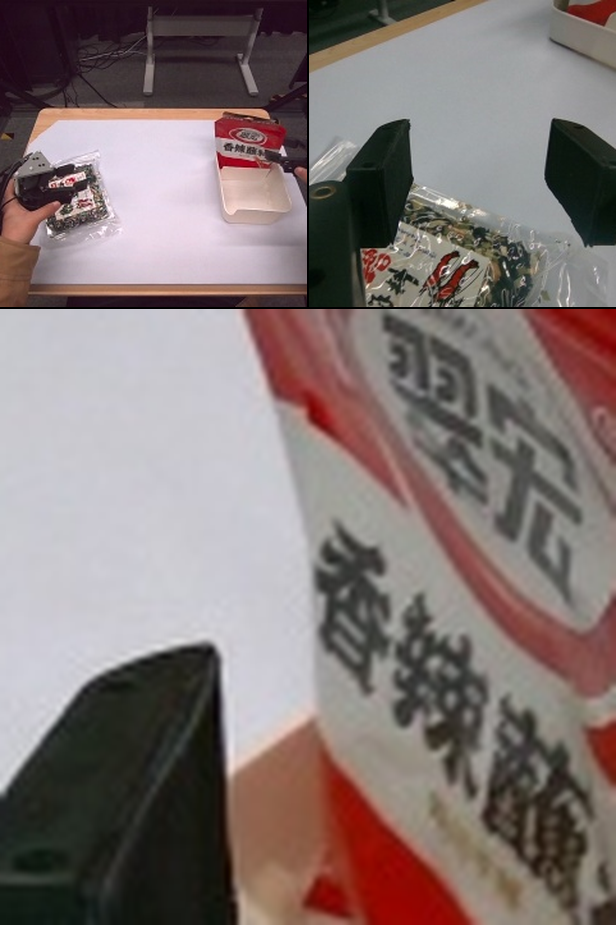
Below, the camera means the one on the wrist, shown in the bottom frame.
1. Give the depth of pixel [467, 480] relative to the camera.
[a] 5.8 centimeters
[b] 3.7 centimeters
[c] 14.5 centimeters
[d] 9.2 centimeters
[c] 14.5 centimeters
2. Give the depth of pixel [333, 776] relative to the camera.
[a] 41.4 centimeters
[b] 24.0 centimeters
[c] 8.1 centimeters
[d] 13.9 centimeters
[b] 24.0 centimeters
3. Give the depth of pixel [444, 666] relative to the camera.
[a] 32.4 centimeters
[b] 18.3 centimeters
[b] 18.3 centimeters
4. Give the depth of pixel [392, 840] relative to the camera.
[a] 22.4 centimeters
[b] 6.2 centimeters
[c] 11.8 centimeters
[a] 22.4 centimeters
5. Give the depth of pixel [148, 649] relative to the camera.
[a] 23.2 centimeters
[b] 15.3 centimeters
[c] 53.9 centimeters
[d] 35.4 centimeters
[d] 35.4 centimeters
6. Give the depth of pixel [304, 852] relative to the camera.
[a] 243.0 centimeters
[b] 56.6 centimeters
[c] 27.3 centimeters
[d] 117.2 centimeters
[c] 27.3 centimeters
